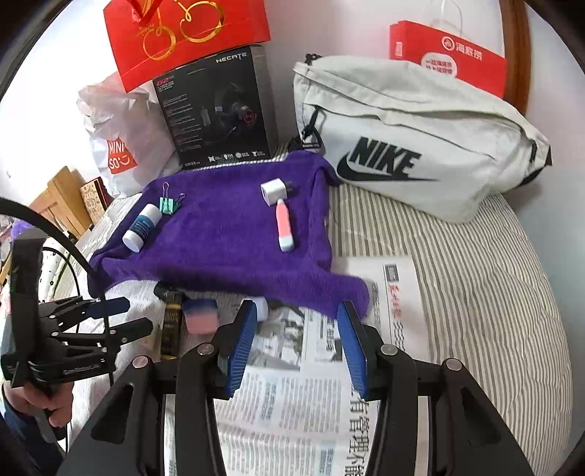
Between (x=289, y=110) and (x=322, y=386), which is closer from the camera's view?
(x=322, y=386)

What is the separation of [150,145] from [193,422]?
49.4 centimetres

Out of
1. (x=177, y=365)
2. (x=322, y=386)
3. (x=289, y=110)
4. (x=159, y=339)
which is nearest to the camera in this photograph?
(x=177, y=365)

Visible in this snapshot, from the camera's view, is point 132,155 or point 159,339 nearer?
point 159,339

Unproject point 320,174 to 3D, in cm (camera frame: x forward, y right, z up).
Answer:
(30.0, 3.1, 10.4)

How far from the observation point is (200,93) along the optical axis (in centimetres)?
31.2

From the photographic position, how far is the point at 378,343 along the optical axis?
0.082 m

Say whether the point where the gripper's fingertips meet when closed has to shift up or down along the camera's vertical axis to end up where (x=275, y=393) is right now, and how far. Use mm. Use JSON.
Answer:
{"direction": "down", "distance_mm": 87}

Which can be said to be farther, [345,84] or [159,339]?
[345,84]

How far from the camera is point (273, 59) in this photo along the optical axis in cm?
32.8

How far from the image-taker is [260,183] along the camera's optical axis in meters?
0.347

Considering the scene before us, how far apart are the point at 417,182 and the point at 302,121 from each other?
18.8cm

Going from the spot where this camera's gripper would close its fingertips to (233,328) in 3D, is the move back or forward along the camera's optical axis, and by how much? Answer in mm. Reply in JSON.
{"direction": "back", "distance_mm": 38}

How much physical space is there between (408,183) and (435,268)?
4.47 inches

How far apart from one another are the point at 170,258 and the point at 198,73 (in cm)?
32.4

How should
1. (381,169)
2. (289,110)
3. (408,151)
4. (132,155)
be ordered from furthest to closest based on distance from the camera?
(289,110)
(132,155)
(381,169)
(408,151)

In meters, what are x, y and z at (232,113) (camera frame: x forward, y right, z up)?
(0.347, -0.120, 0.249)

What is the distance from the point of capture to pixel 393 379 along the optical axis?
0.197ft

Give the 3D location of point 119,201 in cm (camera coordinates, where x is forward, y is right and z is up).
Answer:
(42.8, -45.3, 12.0)

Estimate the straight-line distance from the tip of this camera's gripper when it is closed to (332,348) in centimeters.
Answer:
8.2

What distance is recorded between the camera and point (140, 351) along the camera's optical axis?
0.191 metres

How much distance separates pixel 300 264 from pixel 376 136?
0.612 feet

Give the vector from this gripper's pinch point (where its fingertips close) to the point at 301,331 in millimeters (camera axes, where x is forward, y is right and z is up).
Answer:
(71, 2, -40)

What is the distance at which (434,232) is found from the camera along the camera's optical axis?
258mm

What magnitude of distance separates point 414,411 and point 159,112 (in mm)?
564

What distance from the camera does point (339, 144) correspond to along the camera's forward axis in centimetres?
28.0

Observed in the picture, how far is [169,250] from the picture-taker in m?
0.283
